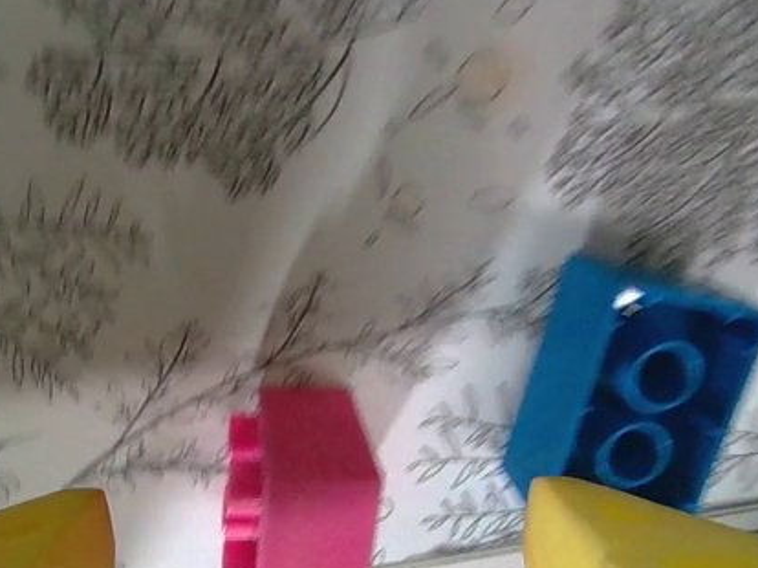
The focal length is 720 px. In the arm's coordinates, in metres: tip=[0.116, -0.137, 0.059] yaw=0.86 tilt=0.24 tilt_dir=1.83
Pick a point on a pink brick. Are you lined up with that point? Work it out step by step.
Pink brick: at (308, 504)
Going straight down, the gripper lands at: (284, 383)
Offset right in the picture ≈ 0.001 m
Offset up in the picture ≈ -0.011 m
Picture right, in the arm's axes = (cos(yaw), sin(yaw)) = (cos(0.86), sin(0.86)) = (0.652, 0.758)
Picture up, in the arm's axes = (-sin(yaw), cos(yaw)) = (-0.758, 0.652)
Move = offset right × picture right + offset up × picture up = 0.001 × (0.652, 0.758) + (-0.011) × (-0.758, 0.652) = (0.009, -0.006) m
Goal = tip + move = (0.116, -0.137) + (0.009, -0.006) = (0.125, -0.143) m
Distance to move = √(0.009² + (-0.006)²) = 0.011 m
Lined up (within 0.02 m)? 0.011 < 0.02, so yes
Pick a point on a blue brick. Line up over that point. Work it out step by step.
Blue brick: at (643, 404)
Going straight down, the gripper lands at: (284, 383)
Offset right in the picture ≈ 0.063 m
Offset up in the picture ≈ -0.001 m
Picture right, in the arm's axes = (cos(yaw), sin(yaw)) = (cos(0.86), sin(0.86)) = (0.652, 0.758)
Picture up, in the arm's axes = (-sin(yaw), cos(yaw)) = (-0.758, 0.652)
Move = offset right × picture right + offset up × picture up = 0.063 × (0.652, 0.758) + (-0.001) × (-0.758, 0.652) = (0.042, 0.047) m
Goal = tip + move = (0.116, -0.137) + (0.042, 0.047) = (0.158, -0.090) m
Distance to move = √(0.042² + 0.047²) = 0.063 m
Already lined up (within 0.02 m)? 0.063 ≥ 0.02, so no
